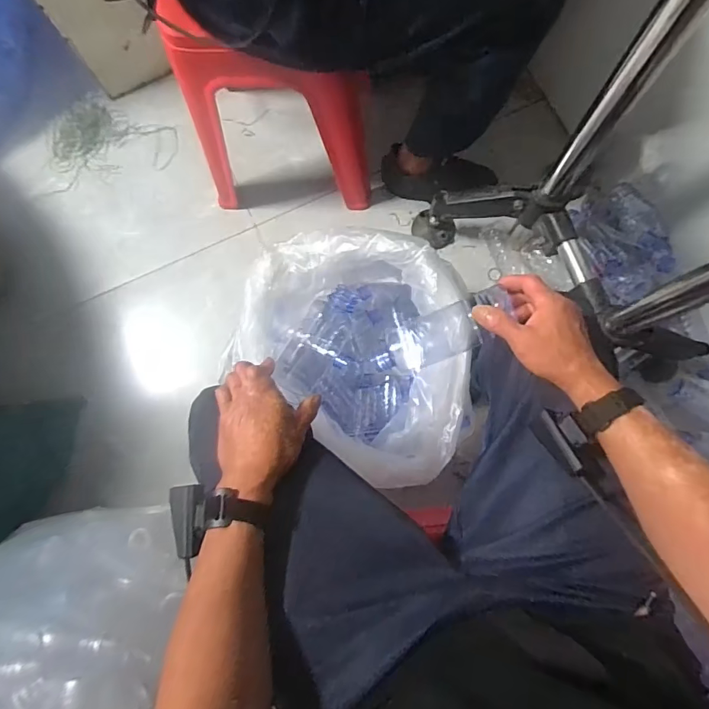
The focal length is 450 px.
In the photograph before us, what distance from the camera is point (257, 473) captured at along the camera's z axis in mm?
459

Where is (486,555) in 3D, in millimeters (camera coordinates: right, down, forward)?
(140, 214, 480)

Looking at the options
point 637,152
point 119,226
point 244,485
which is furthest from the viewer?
point 119,226

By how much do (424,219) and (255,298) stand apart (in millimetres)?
511

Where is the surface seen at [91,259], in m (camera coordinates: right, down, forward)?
(-0.636, -0.230, 1.090)

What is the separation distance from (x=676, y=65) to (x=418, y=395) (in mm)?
794

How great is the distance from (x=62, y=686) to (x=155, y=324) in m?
0.878

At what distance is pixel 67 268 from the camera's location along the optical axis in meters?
1.067

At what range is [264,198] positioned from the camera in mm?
1114

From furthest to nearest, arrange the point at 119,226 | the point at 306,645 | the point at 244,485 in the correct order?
the point at 119,226
the point at 244,485
the point at 306,645

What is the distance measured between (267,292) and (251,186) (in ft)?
1.371

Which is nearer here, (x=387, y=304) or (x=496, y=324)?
(x=496, y=324)

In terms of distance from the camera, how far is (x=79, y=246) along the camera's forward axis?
1.102 meters

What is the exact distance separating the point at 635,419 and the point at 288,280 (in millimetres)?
593

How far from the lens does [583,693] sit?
1.139 ft

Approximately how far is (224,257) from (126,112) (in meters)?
0.523

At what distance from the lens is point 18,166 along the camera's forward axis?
1.104m

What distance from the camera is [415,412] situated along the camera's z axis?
30.71 inches

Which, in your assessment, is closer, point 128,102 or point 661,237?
point 661,237

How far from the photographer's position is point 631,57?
545 millimetres

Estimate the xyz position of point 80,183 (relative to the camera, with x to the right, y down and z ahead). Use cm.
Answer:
(-70.9, -44.3, 116.6)

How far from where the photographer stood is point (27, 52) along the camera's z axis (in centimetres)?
114.5

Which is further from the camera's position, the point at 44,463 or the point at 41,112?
the point at 41,112
